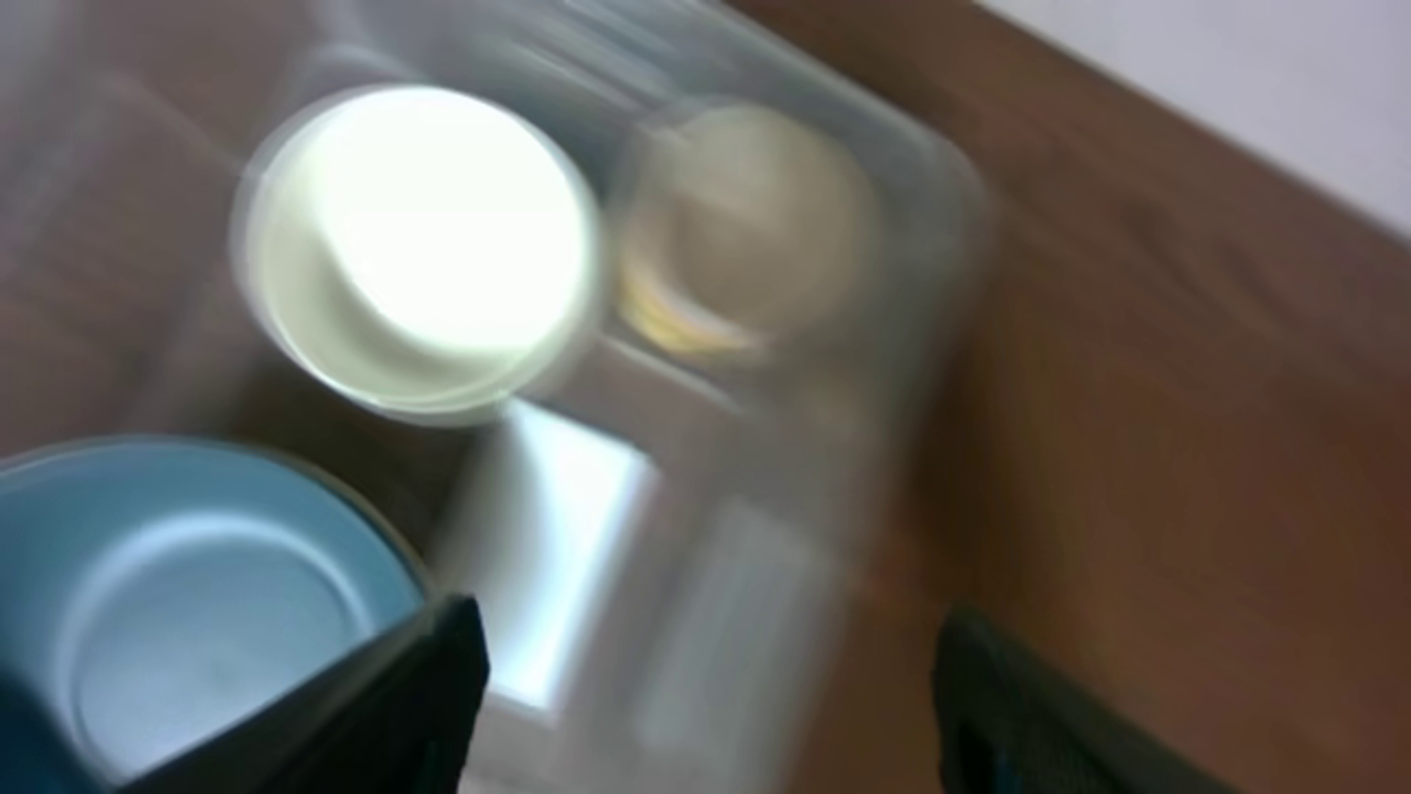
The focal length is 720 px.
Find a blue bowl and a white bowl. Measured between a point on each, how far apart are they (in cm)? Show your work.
Blue bowl: at (203, 576), depth ≈ 26.5 cm
White bowl: at (413, 232), depth ≈ 27.6 cm
Offset across the image ≈ 15.0 cm
Depth offset = 27.6 − 26.5 = 1.1 cm
Distance = √(offset across the image² + depth offset²) = √(15.0² + 1.1²) = 15.0 cm
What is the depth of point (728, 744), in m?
0.347
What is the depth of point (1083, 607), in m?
0.404
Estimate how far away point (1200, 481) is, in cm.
43.3
